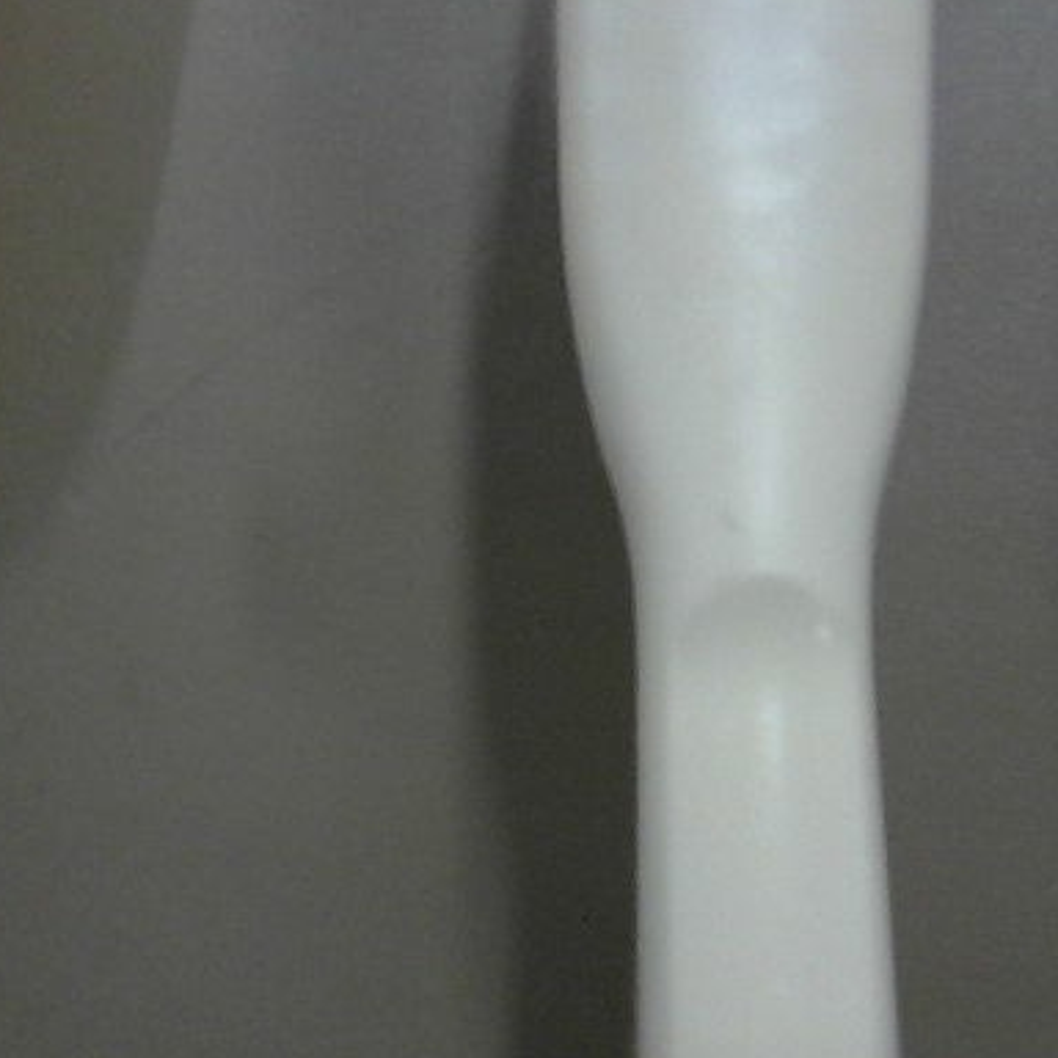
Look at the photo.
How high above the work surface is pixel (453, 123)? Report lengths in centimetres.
0.0

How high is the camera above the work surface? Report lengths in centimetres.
24.9

